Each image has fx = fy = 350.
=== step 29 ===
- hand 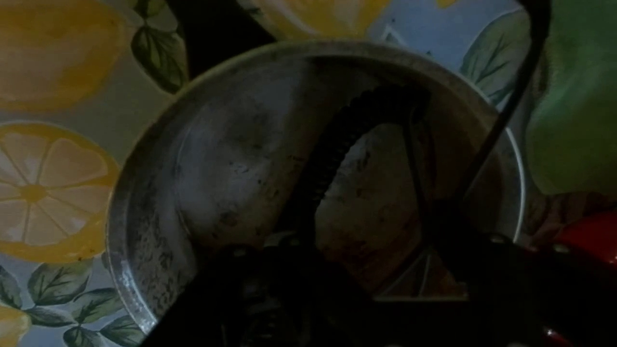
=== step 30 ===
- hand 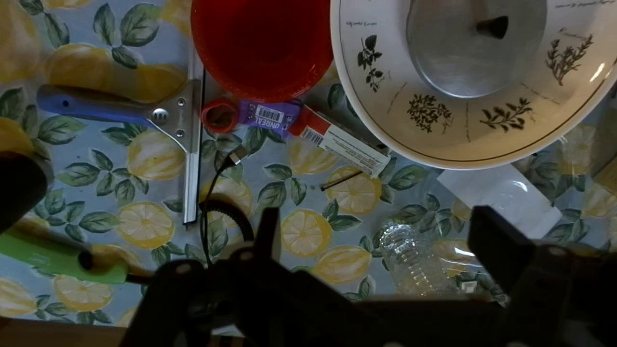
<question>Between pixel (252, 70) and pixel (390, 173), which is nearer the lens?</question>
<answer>Closer: pixel (252, 70)</answer>
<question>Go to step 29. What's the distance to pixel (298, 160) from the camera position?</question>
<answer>Pixel (298, 160) sits about 17.7 cm away.</answer>
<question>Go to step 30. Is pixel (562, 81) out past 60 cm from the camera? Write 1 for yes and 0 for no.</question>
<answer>0</answer>
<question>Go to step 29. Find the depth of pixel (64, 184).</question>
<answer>Depth: 16.8 cm.</answer>
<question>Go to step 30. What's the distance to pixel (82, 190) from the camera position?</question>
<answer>The depth is 46.3 cm.</answer>
